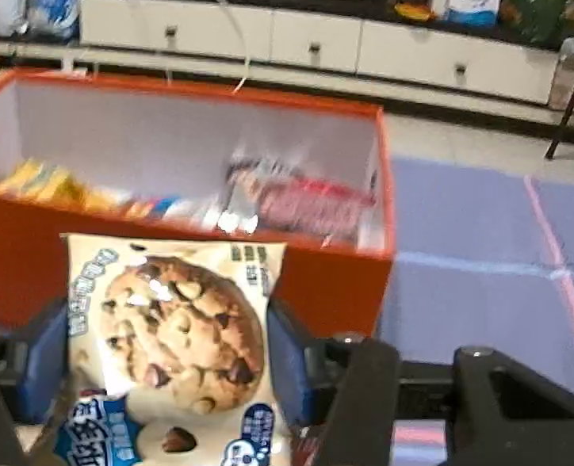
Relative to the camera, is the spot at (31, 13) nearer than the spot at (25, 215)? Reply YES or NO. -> NO
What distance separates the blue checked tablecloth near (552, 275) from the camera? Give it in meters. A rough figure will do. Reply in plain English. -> It's about 0.4 m away.
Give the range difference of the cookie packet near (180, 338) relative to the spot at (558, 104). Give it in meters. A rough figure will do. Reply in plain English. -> Just about -1.4 m.
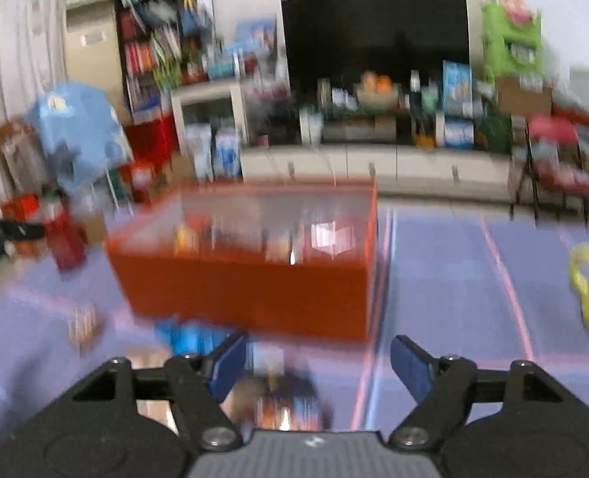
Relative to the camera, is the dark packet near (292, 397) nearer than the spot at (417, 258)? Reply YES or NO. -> YES
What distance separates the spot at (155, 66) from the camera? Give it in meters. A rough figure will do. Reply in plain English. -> It's about 2.0 m away.
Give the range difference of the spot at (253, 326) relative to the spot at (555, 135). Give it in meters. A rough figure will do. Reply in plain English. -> Just about -0.7 m.
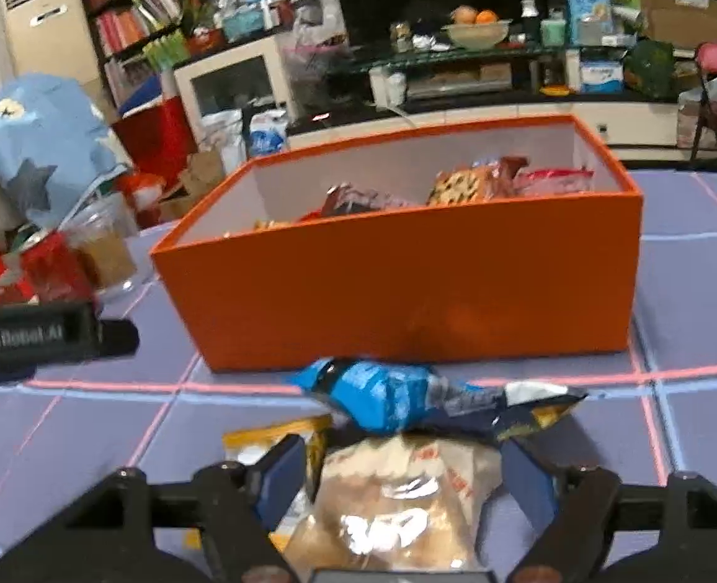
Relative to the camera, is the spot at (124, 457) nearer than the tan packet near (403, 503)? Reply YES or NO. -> NO
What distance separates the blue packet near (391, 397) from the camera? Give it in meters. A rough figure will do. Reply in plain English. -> It's about 0.2 m away.
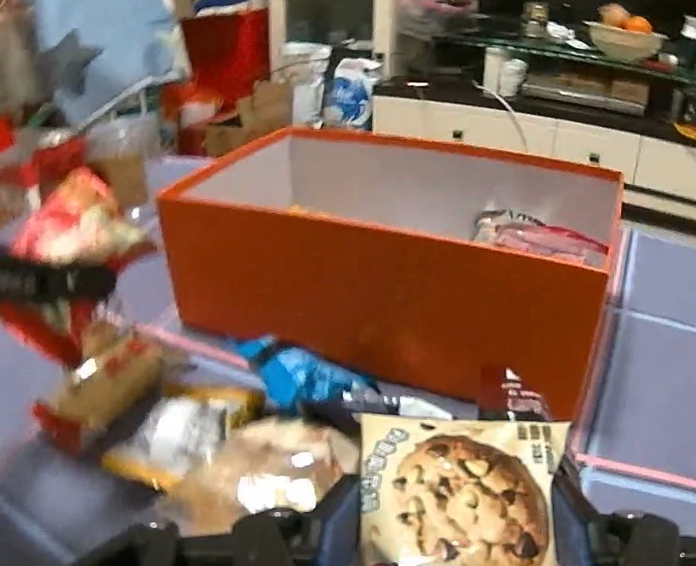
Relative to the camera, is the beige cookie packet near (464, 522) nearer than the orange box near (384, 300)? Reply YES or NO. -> YES
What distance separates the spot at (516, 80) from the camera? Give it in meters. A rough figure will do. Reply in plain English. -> It's about 1.5 m away.
